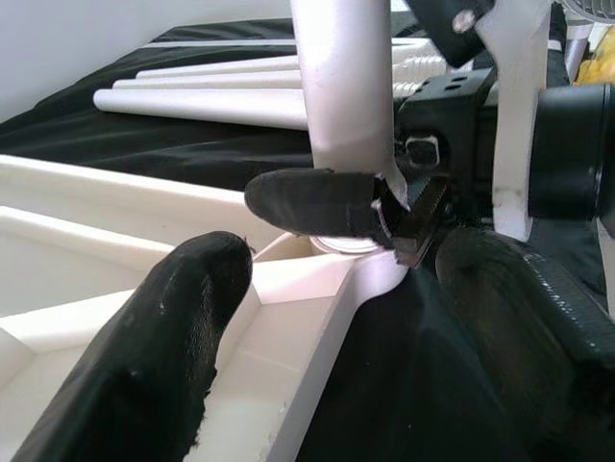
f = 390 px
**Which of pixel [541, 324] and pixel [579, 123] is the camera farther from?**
Looks like pixel [579, 123].

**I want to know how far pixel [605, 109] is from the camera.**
It's about 11.4 cm away.

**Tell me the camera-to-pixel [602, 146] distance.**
11.4 cm from the camera.

